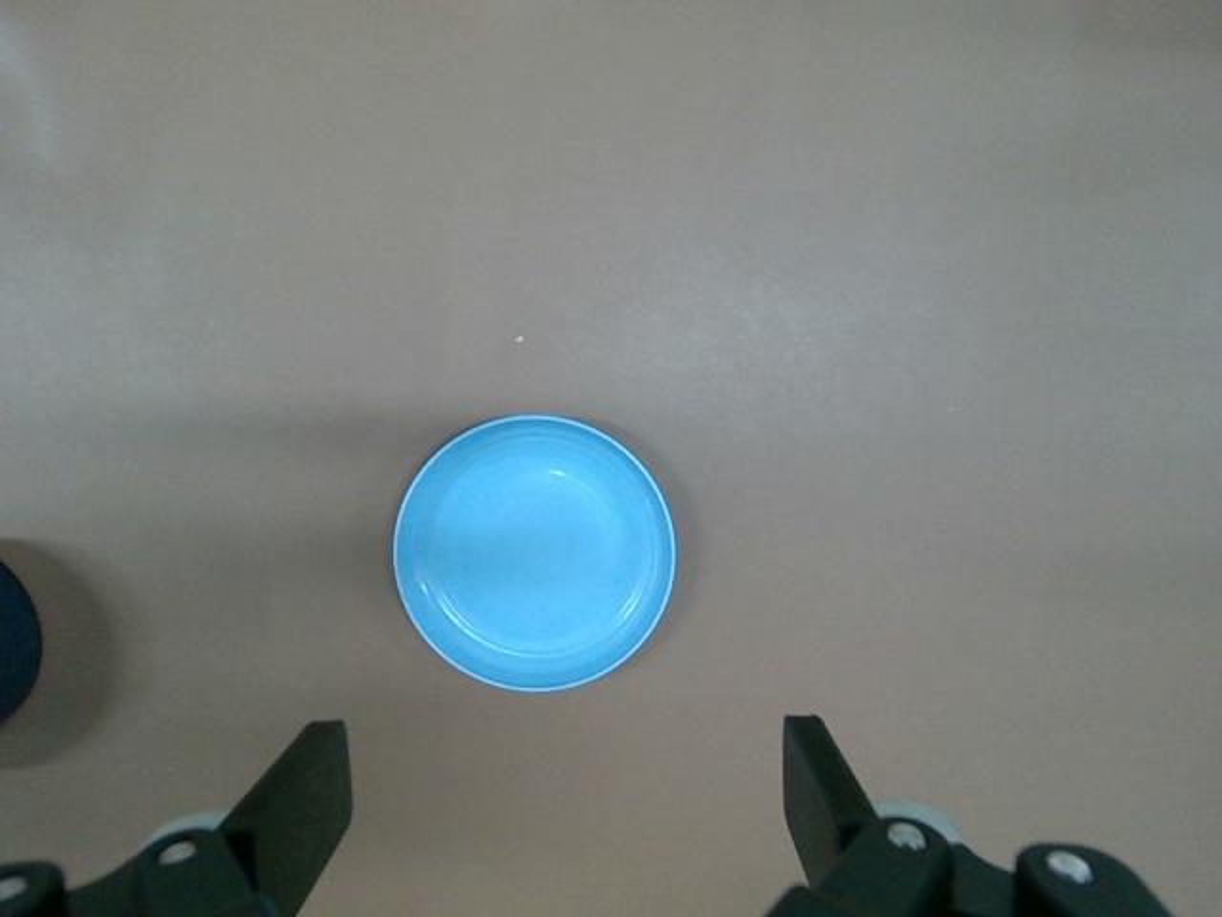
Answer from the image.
the plate at (537, 530) distance from lens:
0.53 m.
width (the plate at (537, 530)):
0.20 m.
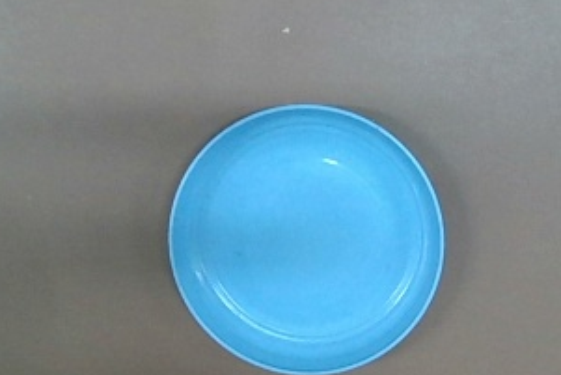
the plate distance from lens:
0.53 m.
